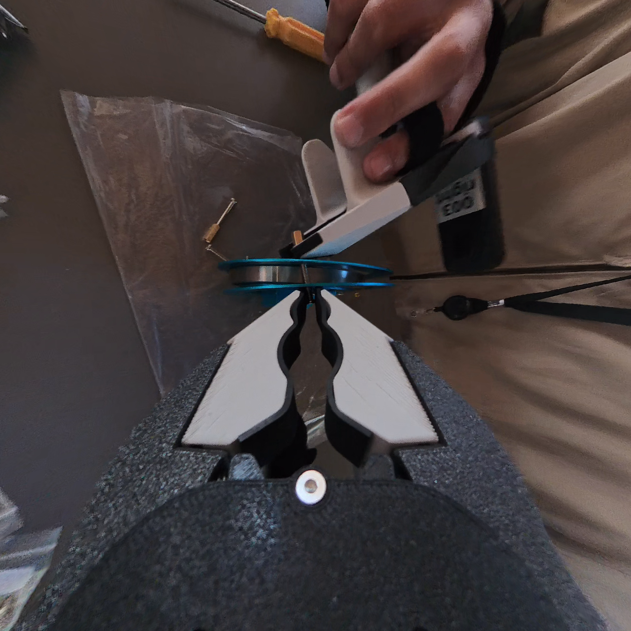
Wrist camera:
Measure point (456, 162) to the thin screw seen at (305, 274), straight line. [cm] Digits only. 9.7
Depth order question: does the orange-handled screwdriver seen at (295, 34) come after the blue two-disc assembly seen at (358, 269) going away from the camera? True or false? true
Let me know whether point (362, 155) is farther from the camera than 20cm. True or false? false
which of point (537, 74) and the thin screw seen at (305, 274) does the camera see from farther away point (537, 74)
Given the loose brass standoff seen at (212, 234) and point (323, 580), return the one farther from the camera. loose brass standoff seen at (212, 234)
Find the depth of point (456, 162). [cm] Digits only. 13.7
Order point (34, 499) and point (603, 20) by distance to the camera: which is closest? point (34, 499)
